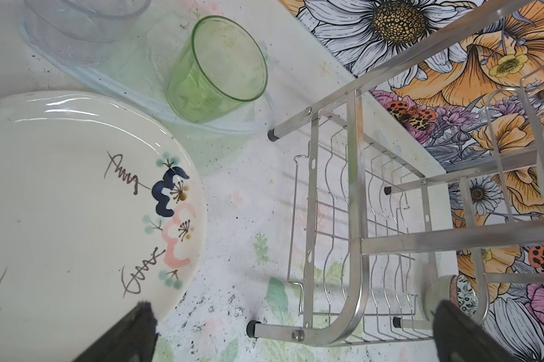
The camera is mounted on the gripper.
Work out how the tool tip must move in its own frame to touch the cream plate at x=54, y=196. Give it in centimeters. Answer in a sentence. The gripper should go 19.0 cm left, 4.0 cm down and 13.1 cm forward.
